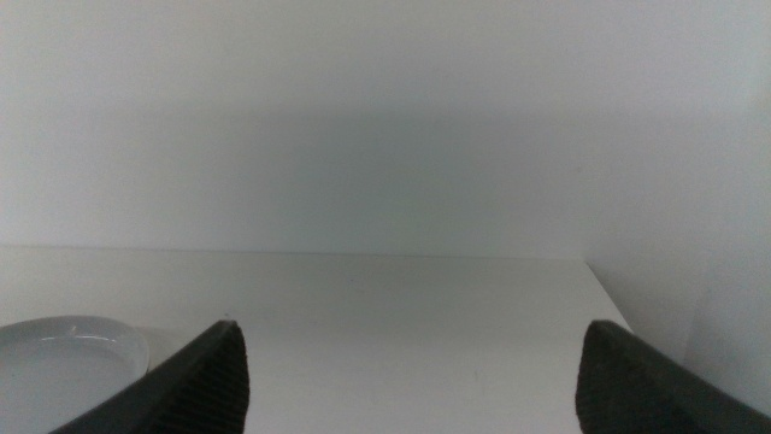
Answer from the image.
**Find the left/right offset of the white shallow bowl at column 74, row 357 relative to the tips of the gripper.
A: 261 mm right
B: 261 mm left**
B

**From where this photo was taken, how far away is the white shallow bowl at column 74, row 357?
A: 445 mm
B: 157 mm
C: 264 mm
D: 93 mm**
A

